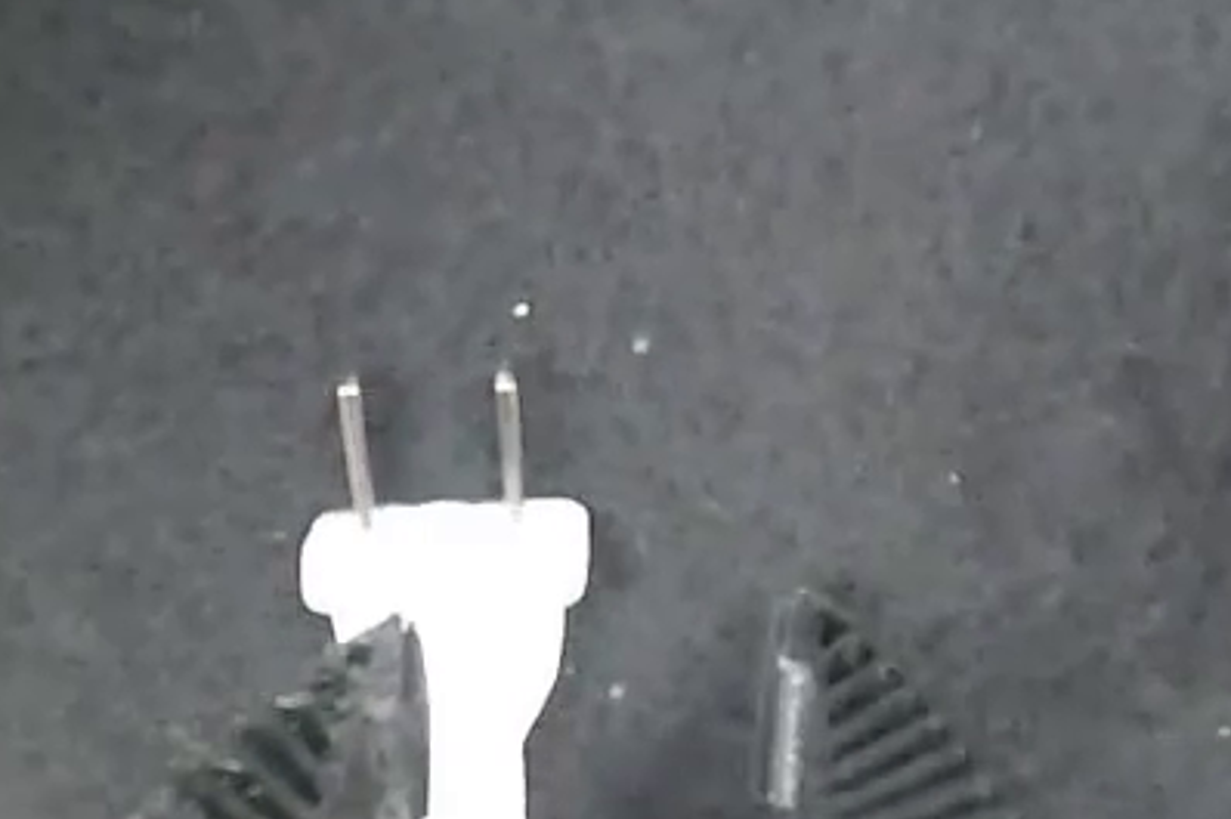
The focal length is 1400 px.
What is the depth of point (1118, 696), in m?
0.130
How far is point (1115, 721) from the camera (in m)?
0.131
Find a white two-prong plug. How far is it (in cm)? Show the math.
Pixel: (484, 573)
Edge pixels: (304, 597), (561, 651)
Apparent span = sqrt((561 - 304)^2 + (651 - 597)^2) = 263 px
Physical span: about 2.3 cm
Depth = focal length * physical span / apparent span = 1400 * 2.3 / 263 = 12.2 cm
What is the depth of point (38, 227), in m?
0.109
